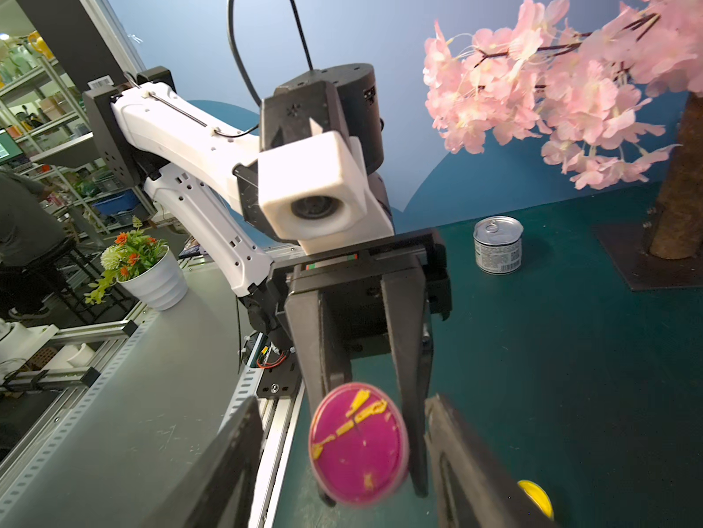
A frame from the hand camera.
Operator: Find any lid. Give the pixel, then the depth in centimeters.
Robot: (357, 444), 9.8cm
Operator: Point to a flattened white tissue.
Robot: not in this picture
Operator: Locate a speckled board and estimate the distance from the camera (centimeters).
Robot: no speckled board visible
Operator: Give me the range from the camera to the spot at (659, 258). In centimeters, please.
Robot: about 45.3cm
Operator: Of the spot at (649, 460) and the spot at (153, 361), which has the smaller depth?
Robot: the spot at (649, 460)
